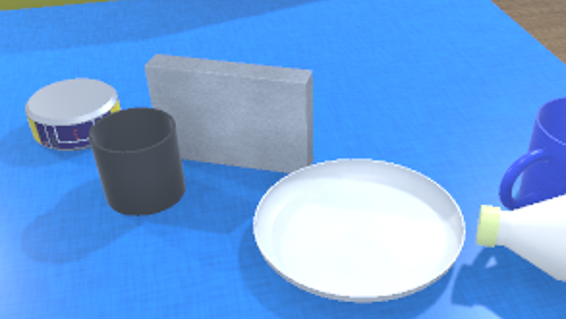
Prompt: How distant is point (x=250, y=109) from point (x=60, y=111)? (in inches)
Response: 7.4 inches

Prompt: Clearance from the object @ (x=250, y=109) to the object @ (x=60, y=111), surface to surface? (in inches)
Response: 2.2 inches

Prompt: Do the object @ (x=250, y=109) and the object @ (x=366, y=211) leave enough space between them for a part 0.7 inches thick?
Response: no

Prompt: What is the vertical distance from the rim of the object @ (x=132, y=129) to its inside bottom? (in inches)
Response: 2.2 inches

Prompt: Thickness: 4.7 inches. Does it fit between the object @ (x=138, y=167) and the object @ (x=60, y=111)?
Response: no

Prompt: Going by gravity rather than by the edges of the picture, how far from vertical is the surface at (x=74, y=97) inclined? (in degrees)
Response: 90 degrees

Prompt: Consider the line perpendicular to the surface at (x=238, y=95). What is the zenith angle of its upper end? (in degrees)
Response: 90 degrees

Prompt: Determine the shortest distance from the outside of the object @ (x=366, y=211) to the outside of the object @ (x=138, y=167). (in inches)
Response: 3.0 inches

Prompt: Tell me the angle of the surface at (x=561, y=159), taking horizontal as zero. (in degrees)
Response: 90 degrees

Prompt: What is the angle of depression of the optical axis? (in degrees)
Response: 35 degrees

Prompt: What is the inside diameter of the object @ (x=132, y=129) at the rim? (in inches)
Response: 2.5 inches

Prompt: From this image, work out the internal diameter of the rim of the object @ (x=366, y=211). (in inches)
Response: 6.4 inches

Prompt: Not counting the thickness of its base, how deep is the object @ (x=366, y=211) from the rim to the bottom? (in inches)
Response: 0.5 inches

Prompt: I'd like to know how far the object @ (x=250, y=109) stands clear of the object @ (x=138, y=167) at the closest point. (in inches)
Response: 0.7 inches

